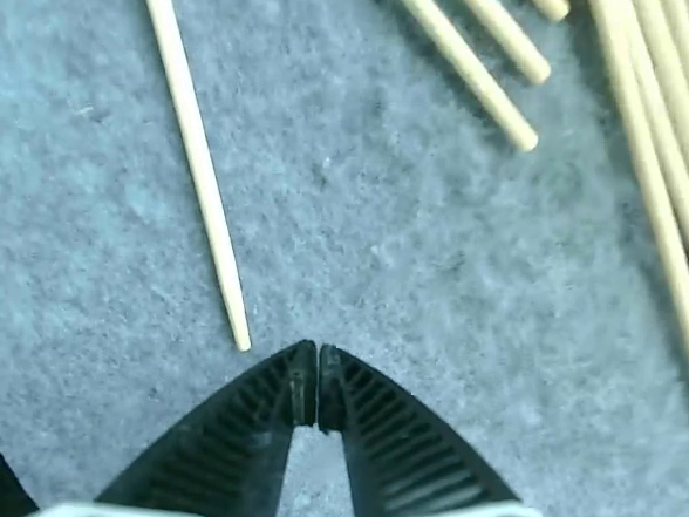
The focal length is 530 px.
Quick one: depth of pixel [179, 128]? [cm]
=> 14.4
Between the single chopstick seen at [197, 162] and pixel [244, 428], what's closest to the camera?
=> pixel [244, 428]
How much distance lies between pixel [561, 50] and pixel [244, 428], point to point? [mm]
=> 125
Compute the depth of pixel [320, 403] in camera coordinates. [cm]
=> 11.7
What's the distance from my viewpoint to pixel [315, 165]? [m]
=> 0.147
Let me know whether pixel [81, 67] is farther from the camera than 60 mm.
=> Yes.
